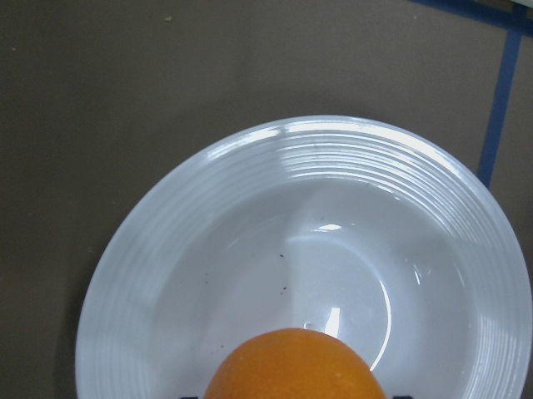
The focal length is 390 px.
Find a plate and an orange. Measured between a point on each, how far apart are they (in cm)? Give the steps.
Plate: at (332, 150), depth ≈ 17.3 cm
Orange: at (294, 366), depth ≈ 13.2 cm
Difference in the image plane ≈ 8.2 cm
Depth difference = 17.3 - 13.2 = 4.1 cm
Total distance = √(difference in the image plane² + depth difference²) = √(8.2² + 4.1²) = 9.2 cm
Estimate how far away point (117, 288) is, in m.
0.161
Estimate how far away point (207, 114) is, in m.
0.196
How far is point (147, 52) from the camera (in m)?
0.189
